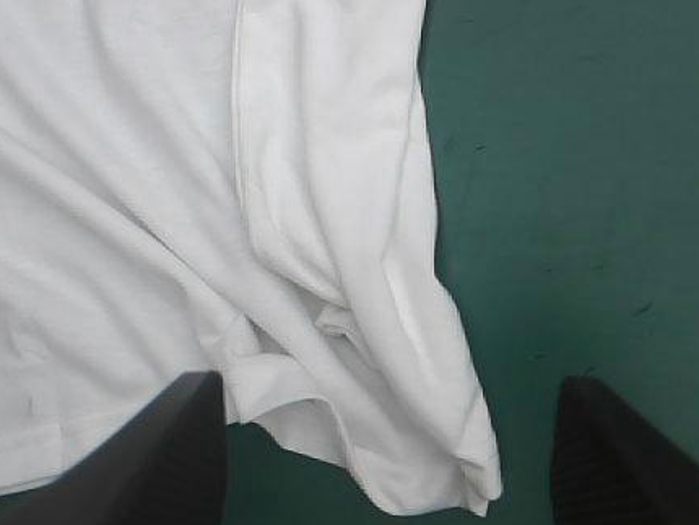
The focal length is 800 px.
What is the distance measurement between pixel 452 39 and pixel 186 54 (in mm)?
118

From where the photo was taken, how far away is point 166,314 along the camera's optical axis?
0.353 meters

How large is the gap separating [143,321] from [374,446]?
0.373 ft

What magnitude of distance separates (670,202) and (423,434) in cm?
13.5

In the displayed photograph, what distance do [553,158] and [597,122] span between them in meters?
0.023

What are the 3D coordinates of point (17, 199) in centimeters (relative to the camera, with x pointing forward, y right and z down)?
(37.3, -15.1, -2.9)

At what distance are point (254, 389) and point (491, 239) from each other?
11.2 cm

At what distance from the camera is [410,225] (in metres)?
0.324

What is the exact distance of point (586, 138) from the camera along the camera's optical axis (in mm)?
322

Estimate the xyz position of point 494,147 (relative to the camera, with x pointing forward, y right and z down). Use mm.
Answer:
(330, 61, -48)

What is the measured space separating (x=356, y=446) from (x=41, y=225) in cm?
17.3

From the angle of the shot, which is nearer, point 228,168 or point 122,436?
point 122,436

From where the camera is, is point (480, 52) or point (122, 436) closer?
point (122, 436)

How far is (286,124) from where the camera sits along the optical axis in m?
0.343

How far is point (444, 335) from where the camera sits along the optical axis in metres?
0.318

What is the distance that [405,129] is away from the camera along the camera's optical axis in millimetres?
330

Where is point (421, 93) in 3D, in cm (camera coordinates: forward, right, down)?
(33.7, 3.1, -7.2)

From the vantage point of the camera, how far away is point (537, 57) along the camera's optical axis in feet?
1.079

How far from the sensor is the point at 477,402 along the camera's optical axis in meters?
0.317

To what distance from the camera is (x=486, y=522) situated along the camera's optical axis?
0.322m

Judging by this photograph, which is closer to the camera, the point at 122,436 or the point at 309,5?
the point at 122,436
